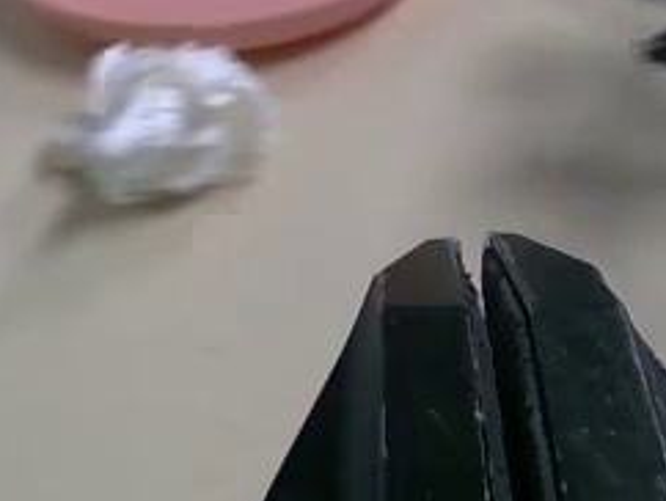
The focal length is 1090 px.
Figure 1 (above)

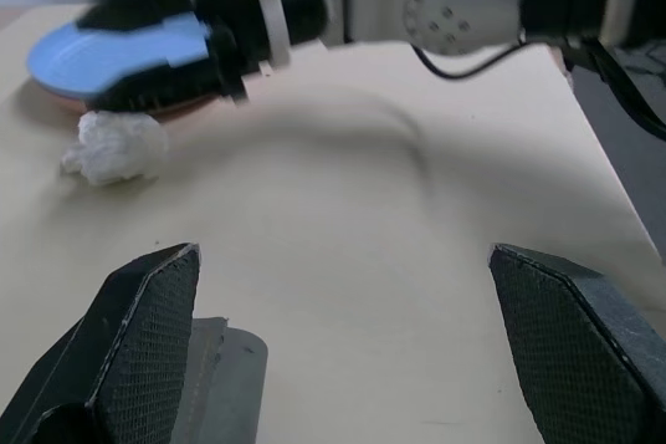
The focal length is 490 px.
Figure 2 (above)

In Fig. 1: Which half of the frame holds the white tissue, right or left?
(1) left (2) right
1
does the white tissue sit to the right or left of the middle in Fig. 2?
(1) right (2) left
2
